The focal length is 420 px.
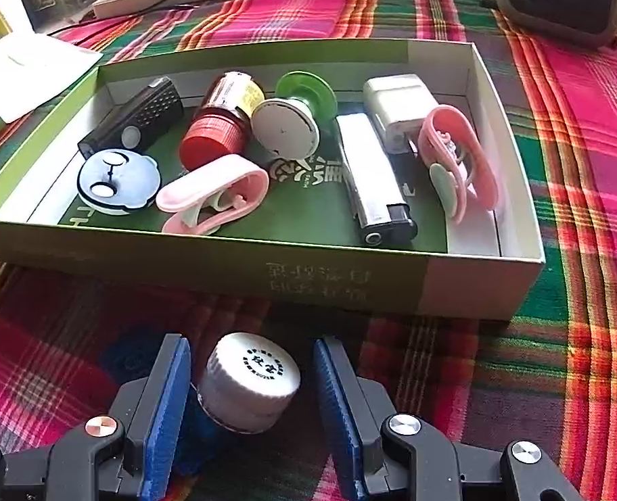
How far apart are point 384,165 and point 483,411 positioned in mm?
107

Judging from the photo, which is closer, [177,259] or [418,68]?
[177,259]

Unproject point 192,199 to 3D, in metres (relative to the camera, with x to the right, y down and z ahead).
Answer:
(-0.044, -0.020, 0.153)

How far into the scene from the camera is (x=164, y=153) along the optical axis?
216 mm

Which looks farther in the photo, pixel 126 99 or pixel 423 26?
pixel 423 26

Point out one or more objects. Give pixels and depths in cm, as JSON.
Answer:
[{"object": "box", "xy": [223, 261], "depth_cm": 13.6}, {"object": "small bottle", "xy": [250, 387], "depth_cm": 10.6}]

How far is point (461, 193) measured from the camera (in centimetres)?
15.5

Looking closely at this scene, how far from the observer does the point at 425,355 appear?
0.442 feet

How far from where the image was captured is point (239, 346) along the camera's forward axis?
11.6 cm

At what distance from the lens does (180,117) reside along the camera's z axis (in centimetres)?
23.2

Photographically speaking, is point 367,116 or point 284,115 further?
point 367,116

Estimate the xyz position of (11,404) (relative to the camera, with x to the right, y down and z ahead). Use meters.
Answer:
(-0.120, 0.066, 0.131)

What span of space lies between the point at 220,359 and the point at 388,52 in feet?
0.61

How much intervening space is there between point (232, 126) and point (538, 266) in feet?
0.46

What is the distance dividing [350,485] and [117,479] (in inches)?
1.79

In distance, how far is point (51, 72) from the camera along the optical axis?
30.4cm

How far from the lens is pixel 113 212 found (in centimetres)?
17.1

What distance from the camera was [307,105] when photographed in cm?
19.2
